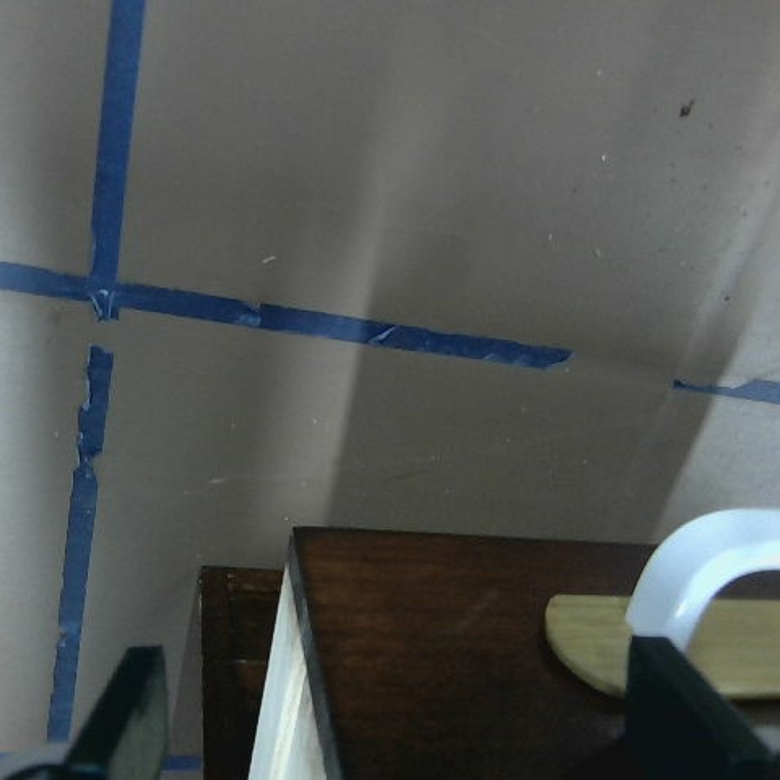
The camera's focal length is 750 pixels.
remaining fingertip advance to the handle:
0.9in
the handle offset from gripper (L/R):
Right by 3.2in
